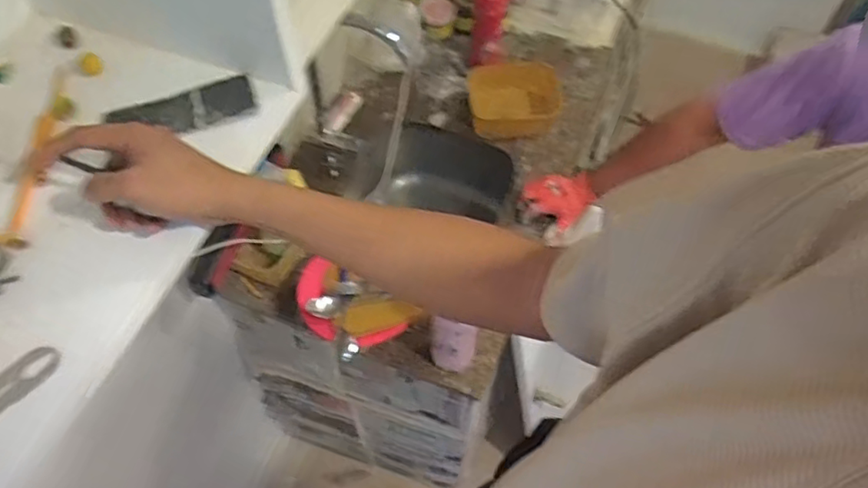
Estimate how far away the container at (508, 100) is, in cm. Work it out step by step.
Edges: (467, 100), (562, 100)
Real size ≈ 21.1 cm
Size in pixels = 562 - 467 = 95 px
Focal length ≈ 610 px
Depth = focal length * real size / size in pixels = 610 * 21.1 / 95 = 135.5 cm
